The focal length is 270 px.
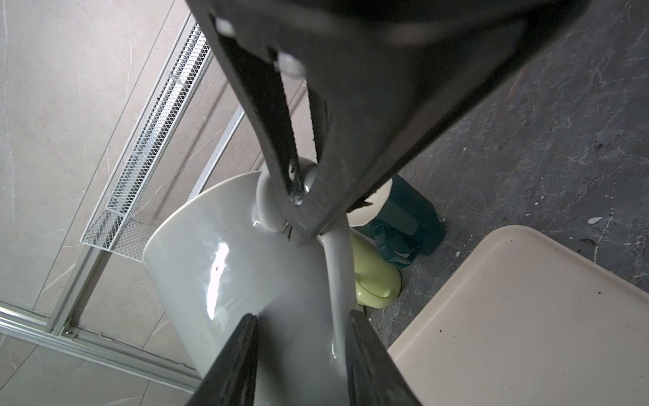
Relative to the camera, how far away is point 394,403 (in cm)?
6.7

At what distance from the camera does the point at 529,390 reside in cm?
23.7

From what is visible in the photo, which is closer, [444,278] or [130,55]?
[444,278]

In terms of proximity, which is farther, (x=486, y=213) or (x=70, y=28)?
(x=70, y=28)

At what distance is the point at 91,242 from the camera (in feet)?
1.477

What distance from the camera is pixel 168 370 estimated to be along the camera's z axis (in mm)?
704

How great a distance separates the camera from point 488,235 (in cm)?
31.0

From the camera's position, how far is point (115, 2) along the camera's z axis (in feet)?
1.344

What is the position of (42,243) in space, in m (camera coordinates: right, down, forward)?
(-0.611, 0.082, 0.534)

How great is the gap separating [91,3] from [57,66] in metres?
0.124

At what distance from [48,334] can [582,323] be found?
0.920 meters

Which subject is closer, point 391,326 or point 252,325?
point 252,325

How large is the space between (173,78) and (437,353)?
0.548 metres

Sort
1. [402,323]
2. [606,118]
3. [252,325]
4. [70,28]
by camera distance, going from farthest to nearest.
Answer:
[70,28], [402,323], [606,118], [252,325]

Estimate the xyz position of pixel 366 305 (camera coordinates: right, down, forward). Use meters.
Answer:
(0.055, 0.129, 0.384)

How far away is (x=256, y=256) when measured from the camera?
110 millimetres

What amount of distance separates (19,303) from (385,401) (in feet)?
2.913

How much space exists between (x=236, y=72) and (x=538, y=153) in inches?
13.82

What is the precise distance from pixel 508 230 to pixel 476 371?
130mm

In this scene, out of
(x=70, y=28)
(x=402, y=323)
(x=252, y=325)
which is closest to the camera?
(x=252, y=325)

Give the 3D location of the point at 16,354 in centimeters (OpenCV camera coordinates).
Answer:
(-66.5, 30.6, 54.5)

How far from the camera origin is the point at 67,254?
555 mm

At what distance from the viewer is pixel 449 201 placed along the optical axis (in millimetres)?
380
